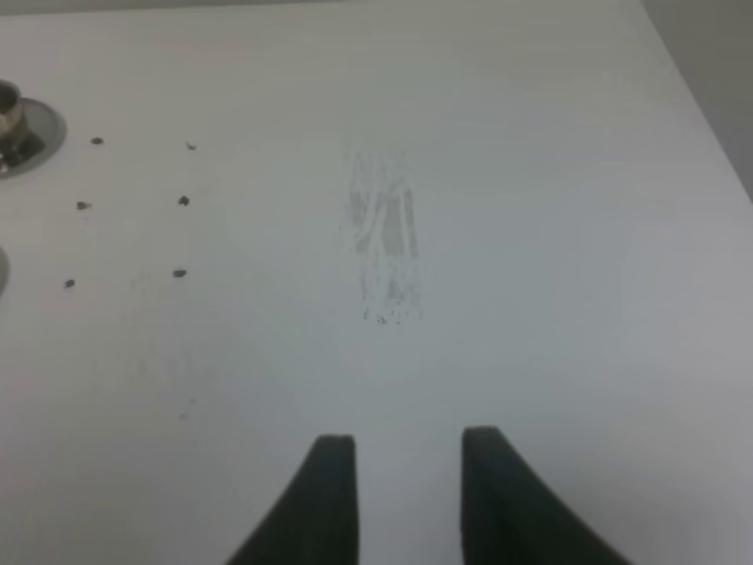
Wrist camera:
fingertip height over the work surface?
around 9.5 inches

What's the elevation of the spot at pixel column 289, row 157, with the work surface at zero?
around 0.0 inches

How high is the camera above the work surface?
around 13.9 inches

